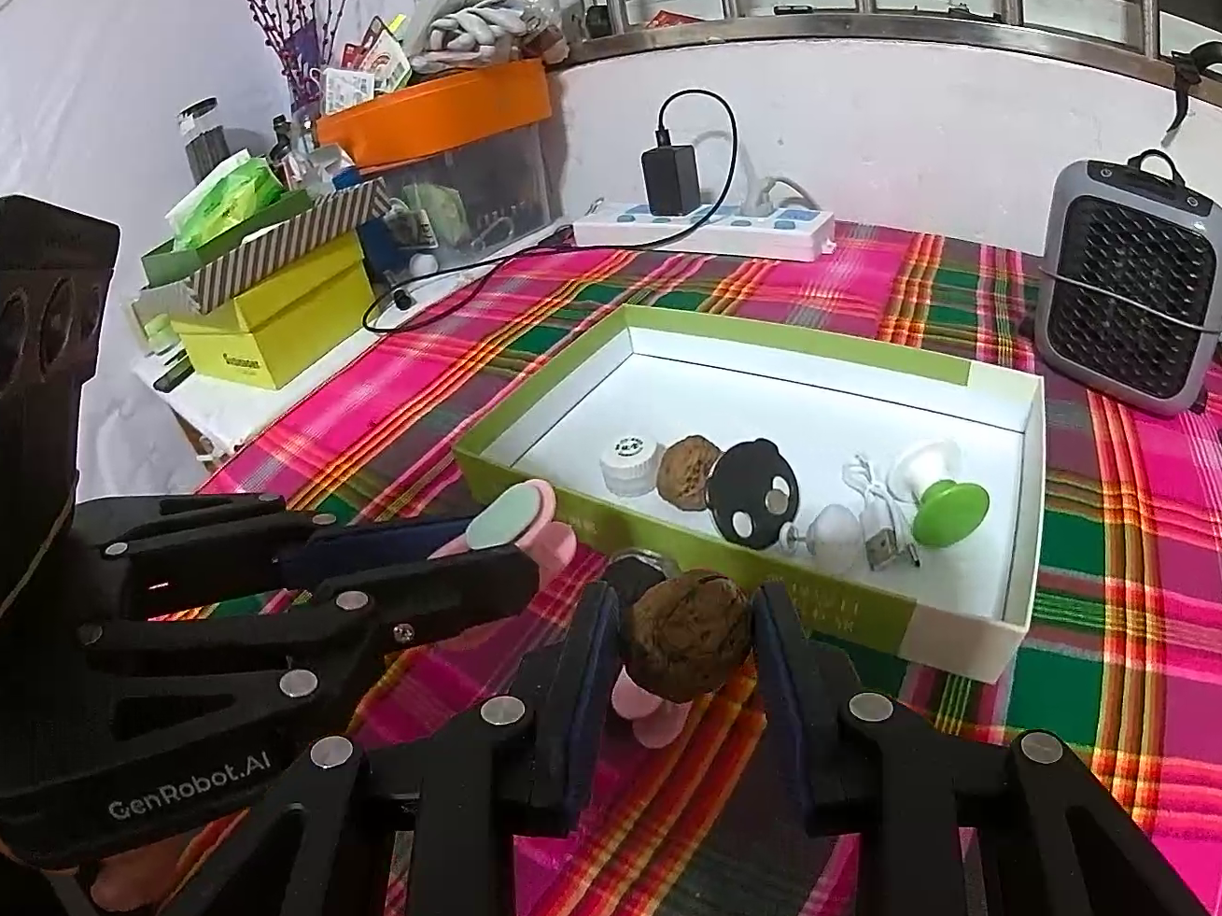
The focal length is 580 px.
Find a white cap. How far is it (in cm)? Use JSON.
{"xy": [629, 461], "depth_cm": 24.5}
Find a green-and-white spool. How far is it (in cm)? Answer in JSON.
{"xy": [948, 494], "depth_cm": 19.1}
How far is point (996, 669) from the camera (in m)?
0.156
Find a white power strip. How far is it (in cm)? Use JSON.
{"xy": [705, 225], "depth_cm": 47.8}
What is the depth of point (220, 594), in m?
0.108
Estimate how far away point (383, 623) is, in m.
0.098
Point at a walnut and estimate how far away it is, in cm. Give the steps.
Pixel: (687, 471)
Edges: (676, 507), (697, 434)
Size in the image = sqrt((697 - 676)^2 + (507 - 434)^2) = 76 px
Physical size ≈ 3.1 cm
Depth = focal length * physical size / size in the image = 580 * 3.1 / 76 = 23.7 cm
